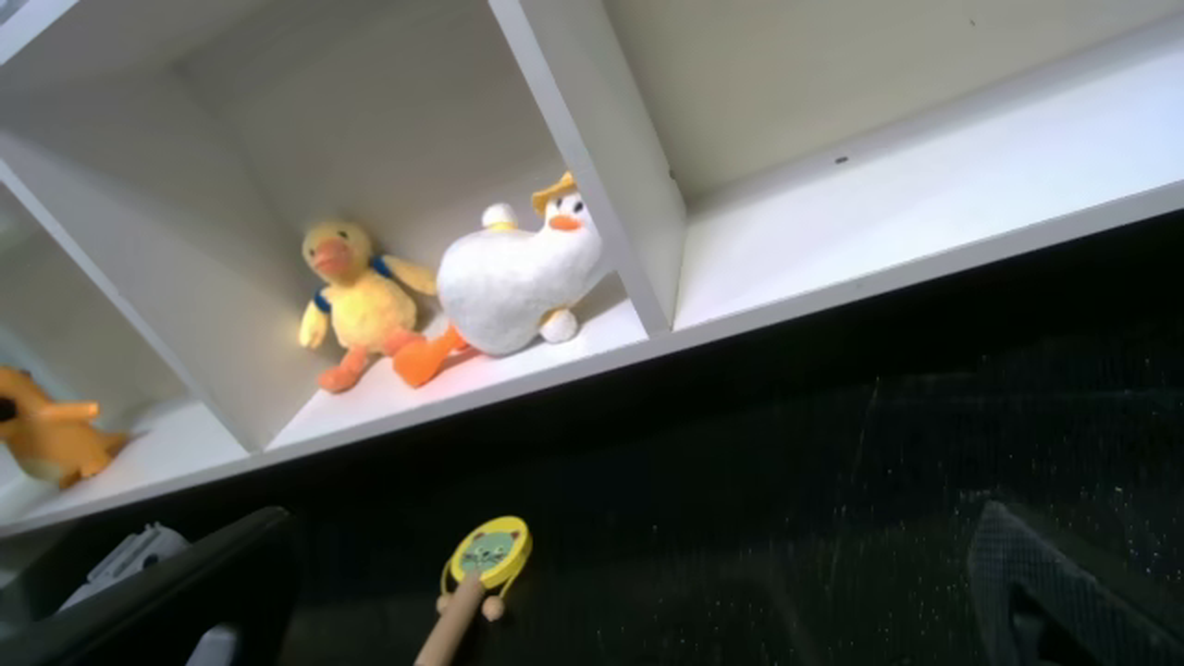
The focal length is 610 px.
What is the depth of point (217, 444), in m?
0.481
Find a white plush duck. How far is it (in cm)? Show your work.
Location: (515, 276)
Opposite edges: (468, 235), (518, 348)
Size in pixels = √((518 - 468)² + (348 - 235)²) = 124 px
Actual size ≈ 7.4 cm
Distance from the camera = focal length × actual size / size in pixels = 610 × 7.4 / 124 = 36.4 cm
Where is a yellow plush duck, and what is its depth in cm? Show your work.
Location: (359, 296)
Opposite edges: (309, 304), (416, 308)
Size in pixels = √((416 - 309)² + (308 - 304)²) = 107 px
Actual size ≈ 8.5 cm
Distance from the camera = focal length × actual size / size in pixels = 610 × 8.5 / 107 = 48.5 cm
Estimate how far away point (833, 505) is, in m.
0.288
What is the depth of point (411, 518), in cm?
44.1
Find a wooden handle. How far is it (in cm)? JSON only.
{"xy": [446, 637], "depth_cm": 30.7}
